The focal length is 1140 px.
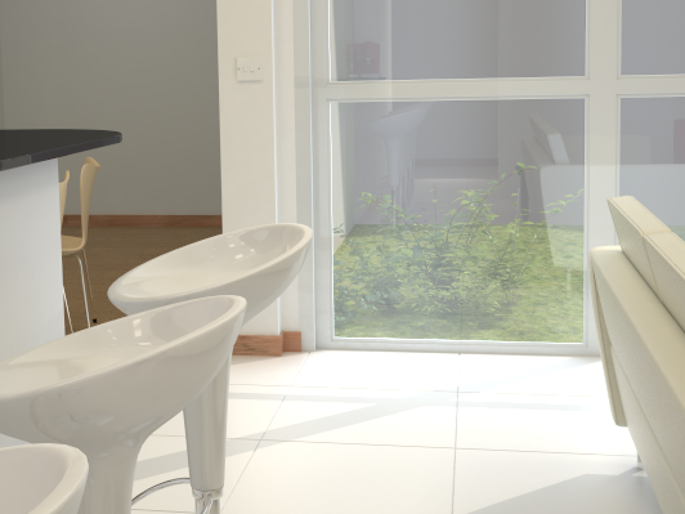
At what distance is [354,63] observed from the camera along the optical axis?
5279 millimetres

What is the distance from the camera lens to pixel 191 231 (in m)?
9.41

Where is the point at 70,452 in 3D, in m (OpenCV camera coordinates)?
(-0.26, 0.19, 1.08)

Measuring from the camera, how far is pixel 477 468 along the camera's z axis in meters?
3.94

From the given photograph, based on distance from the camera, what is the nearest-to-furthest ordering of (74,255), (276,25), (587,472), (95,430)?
(95,430)
(587,472)
(276,25)
(74,255)

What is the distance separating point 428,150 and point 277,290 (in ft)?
10.1

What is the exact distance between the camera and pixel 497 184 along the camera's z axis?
530cm

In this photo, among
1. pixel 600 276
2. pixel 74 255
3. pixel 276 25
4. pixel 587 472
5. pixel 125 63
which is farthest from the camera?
pixel 125 63

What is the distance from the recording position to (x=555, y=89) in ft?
17.0

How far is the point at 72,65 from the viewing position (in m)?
9.55

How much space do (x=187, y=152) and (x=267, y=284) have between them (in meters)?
7.44

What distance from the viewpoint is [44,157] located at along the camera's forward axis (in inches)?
84.3

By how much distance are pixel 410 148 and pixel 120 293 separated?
3.11 metres

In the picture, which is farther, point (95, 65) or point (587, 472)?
point (95, 65)

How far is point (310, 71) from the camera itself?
527cm

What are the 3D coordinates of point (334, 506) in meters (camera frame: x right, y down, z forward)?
(-0.03, 0.77, 3.59)

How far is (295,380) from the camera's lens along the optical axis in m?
4.98

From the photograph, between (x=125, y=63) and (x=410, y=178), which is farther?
(x=125, y=63)

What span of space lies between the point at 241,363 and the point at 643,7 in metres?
2.40

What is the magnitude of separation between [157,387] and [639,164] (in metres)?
4.04

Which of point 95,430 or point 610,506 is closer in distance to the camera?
point 95,430

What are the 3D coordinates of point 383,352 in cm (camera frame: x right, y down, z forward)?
(19, 45, 546)

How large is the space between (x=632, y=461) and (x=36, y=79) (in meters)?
7.02
